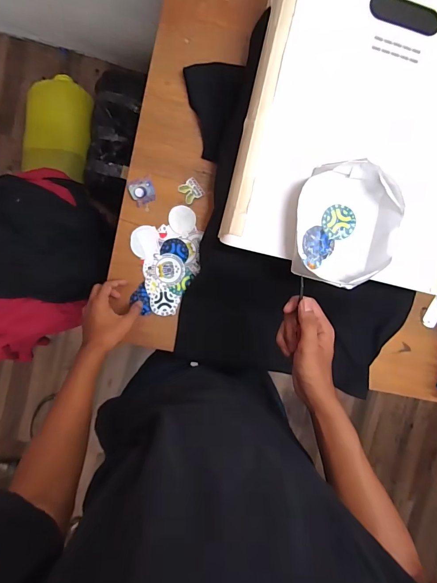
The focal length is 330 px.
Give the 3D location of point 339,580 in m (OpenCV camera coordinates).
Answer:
(0.094, 0.225, 0.261)

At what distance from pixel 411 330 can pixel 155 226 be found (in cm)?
61.8

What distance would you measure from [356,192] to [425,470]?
178.0 cm

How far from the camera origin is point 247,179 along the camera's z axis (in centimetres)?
53.8

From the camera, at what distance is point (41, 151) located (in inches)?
48.39

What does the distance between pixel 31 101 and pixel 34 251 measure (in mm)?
666

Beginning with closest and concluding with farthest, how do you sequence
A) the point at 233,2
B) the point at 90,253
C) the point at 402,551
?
1. the point at 402,551
2. the point at 233,2
3. the point at 90,253

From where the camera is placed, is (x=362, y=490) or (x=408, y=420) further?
(x=408, y=420)

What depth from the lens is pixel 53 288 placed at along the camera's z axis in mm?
869

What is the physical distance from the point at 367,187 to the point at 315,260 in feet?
0.47

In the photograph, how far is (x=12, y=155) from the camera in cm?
137.8

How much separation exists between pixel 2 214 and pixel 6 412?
3.256 feet

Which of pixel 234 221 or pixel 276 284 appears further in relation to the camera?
pixel 276 284

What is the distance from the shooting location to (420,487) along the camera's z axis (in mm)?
1716

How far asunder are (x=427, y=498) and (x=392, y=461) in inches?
11.92

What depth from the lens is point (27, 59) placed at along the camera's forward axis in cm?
135.4

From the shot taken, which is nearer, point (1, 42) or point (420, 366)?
point (420, 366)

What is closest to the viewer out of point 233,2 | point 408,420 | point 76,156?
point 233,2

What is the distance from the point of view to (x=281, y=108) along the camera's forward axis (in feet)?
1.75

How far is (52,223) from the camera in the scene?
0.86 m

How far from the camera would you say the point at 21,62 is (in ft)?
4.44

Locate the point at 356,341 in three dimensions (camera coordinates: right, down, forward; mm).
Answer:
(303, 110, 736)

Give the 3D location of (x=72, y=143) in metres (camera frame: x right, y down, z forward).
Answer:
(-0.559, -0.569, 1.280)
